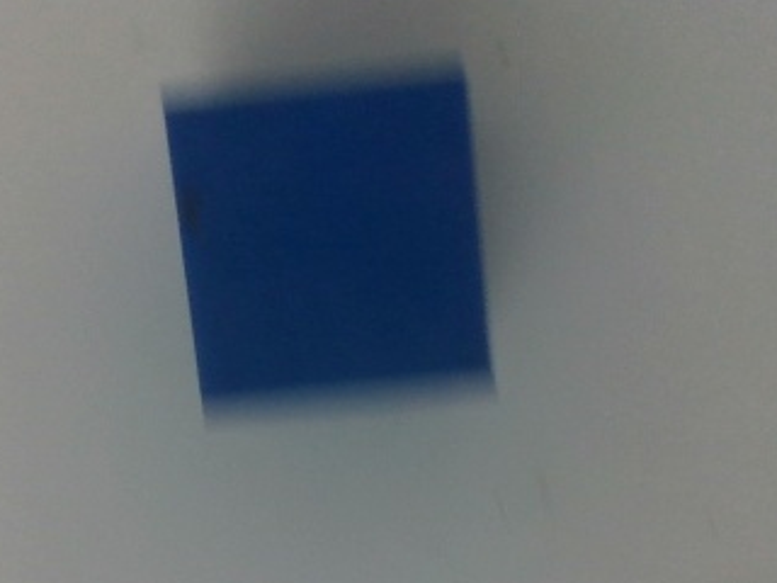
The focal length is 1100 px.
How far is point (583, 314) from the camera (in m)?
0.239
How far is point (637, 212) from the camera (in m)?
0.235
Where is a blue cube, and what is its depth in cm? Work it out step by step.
Pixel: (319, 171)
Edge pixels: (184, 255), (478, 222)
Span in the image = √((478 − 184)² + (255 − 222)²) = 296 px
Real span ≈ 5.0 cm
Depth = focal length × real span / span in the image = 1100 × 5.0 / 296 = 18.6 cm
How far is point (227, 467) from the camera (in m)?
0.247
